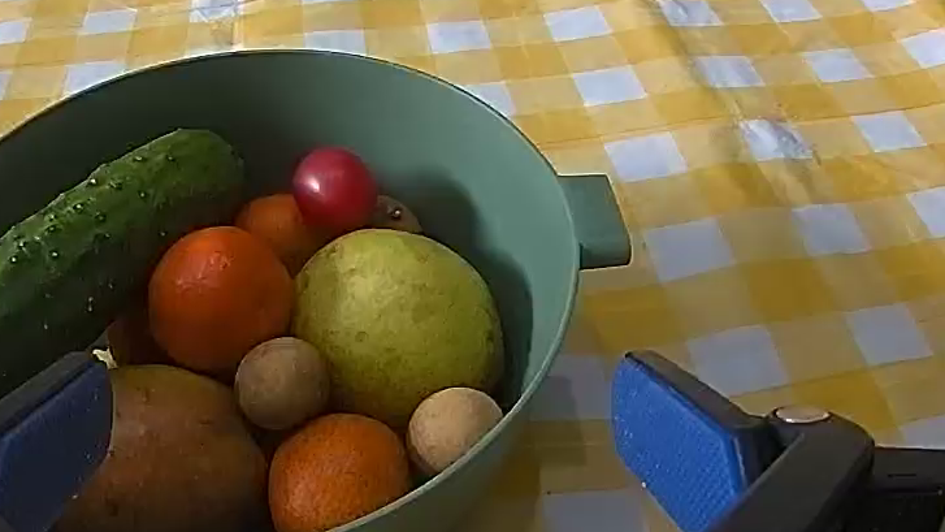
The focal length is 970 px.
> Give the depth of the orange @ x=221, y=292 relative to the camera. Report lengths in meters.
Maybe 0.27 meters.
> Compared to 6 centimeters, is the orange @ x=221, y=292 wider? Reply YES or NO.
NO
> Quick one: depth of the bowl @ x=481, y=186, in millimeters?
That's 310 millimeters.
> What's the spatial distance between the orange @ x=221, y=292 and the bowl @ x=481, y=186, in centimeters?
Approximately 9 centimeters.
